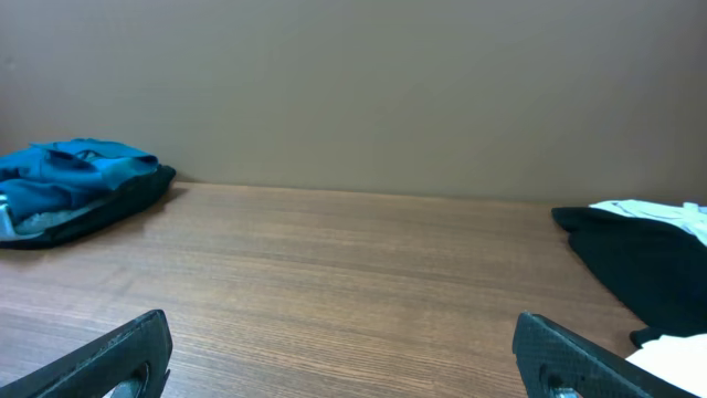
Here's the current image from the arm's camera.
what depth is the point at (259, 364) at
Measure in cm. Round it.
around 32 centimeters
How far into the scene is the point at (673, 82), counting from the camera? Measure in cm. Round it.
around 47 centimeters
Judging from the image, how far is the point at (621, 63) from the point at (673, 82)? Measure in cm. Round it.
around 7 centimeters
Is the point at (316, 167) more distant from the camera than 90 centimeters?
no
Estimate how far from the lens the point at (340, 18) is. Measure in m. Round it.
around 0.53 meters
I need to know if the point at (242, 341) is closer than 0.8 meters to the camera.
yes
